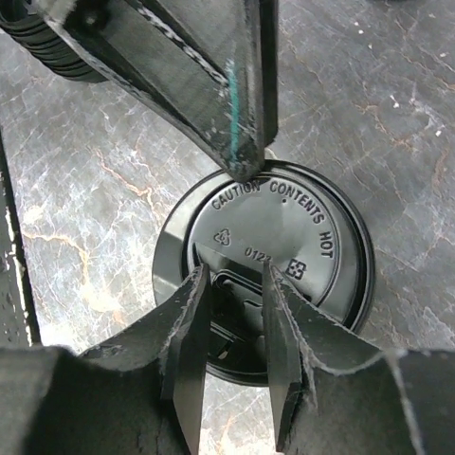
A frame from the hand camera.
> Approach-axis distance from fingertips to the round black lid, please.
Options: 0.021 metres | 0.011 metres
0.021 metres
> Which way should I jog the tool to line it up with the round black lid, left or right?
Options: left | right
right
